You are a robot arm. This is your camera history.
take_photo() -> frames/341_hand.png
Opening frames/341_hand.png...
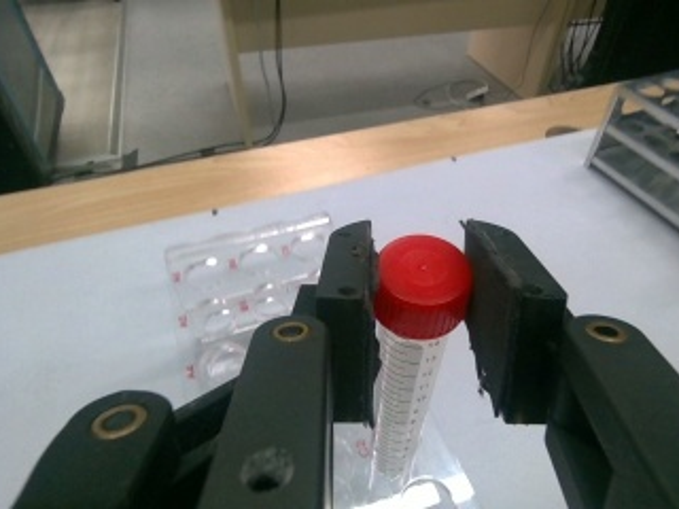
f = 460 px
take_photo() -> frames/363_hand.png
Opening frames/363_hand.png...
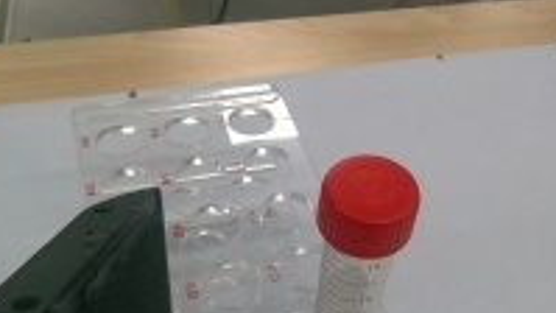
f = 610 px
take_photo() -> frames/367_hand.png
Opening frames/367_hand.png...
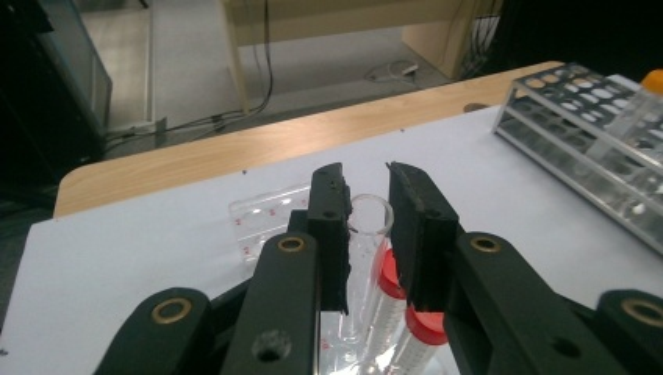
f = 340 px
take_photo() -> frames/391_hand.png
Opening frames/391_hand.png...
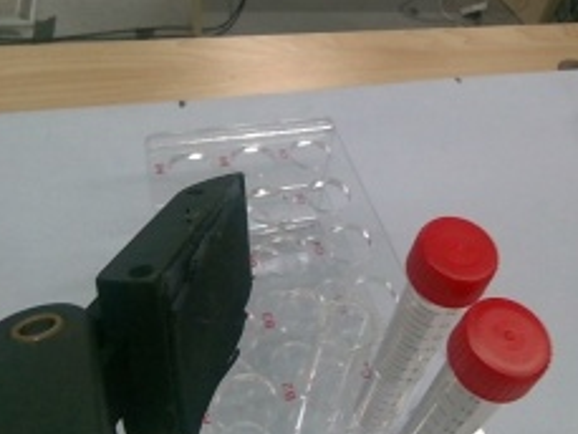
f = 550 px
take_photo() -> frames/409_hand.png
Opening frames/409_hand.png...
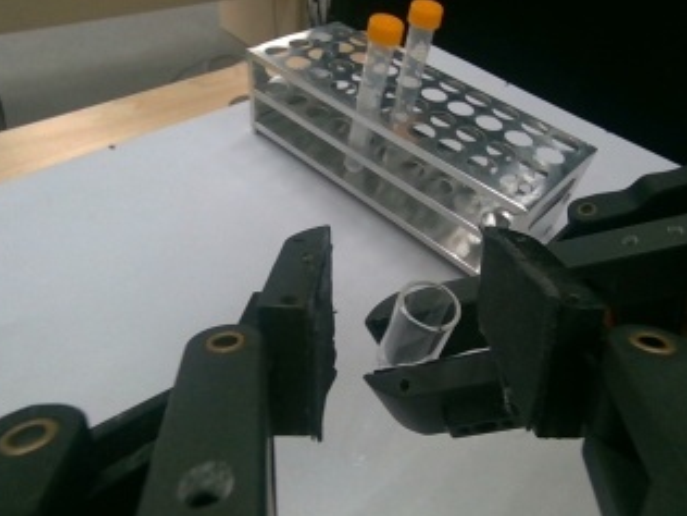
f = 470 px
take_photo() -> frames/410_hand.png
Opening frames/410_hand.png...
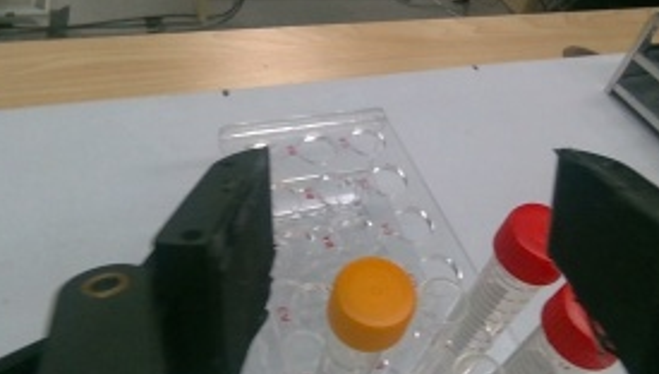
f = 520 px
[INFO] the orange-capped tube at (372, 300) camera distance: 123 millimeters
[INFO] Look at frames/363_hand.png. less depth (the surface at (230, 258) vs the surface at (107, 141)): The surface at (230, 258)
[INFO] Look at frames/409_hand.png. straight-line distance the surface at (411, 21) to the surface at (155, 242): 220 millimeters
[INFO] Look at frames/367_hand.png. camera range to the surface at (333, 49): 2193 millimeters
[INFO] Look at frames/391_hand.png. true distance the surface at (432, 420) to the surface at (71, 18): 1736 millimeters
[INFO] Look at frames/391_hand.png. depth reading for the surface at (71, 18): 1633 millimeters
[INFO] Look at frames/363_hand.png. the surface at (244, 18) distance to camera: 1827 millimeters
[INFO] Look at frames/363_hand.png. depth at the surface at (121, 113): 232 millimeters
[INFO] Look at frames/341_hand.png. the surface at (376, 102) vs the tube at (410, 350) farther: The surface at (376, 102)
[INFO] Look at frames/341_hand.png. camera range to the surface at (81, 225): 367 millimeters
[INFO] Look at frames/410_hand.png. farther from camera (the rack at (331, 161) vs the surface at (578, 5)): The surface at (578, 5)
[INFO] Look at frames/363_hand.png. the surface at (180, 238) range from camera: 190 millimeters
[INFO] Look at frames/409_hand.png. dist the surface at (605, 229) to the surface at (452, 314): 51 millimeters
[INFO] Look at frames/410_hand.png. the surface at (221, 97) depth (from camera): 349 millimeters
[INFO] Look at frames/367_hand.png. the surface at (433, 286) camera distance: 85 millimeters
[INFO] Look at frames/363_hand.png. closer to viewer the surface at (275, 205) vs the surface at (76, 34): The surface at (275, 205)
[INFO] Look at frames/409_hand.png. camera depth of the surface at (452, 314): 121 millimeters
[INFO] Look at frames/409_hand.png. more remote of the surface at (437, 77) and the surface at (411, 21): The surface at (437, 77)
